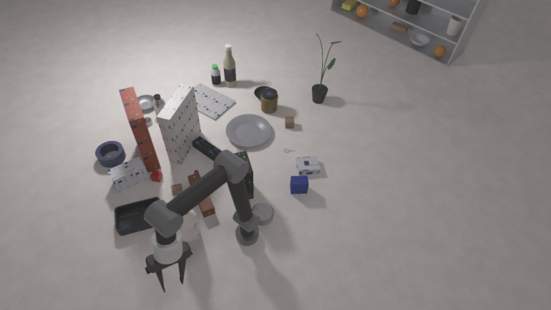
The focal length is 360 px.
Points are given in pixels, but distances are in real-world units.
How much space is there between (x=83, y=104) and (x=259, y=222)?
3.552ft

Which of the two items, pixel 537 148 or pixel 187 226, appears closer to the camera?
pixel 187 226

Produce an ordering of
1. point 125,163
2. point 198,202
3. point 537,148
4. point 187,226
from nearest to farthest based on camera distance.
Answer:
point 198,202, point 187,226, point 125,163, point 537,148

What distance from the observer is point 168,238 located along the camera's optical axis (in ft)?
2.88

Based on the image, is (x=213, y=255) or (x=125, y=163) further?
(x=125, y=163)

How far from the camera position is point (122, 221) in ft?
4.33

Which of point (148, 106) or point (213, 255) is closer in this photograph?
point (213, 255)

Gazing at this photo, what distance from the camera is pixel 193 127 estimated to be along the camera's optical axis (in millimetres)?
1533

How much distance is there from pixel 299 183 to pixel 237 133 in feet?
1.38

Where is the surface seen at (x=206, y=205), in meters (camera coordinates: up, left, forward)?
(-0.190, 0.256, 1.331)

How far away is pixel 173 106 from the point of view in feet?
4.44

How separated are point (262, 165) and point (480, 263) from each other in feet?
2.94

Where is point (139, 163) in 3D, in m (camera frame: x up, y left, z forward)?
(-0.035, 0.537, 1.402)

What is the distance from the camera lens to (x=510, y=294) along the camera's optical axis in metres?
1.20

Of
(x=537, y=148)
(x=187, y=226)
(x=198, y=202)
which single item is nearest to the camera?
(x=198, y=202)

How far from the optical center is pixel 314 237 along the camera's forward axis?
131.2cm

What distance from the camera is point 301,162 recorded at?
1.50 metres

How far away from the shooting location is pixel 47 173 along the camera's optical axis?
4.769ft

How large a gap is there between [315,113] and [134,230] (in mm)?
968

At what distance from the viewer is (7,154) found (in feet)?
4.95

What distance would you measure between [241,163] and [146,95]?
105.8 cm

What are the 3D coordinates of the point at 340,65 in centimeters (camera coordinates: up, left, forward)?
(50.6, -36.7, 201.4)

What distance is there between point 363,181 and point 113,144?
1.07 meters
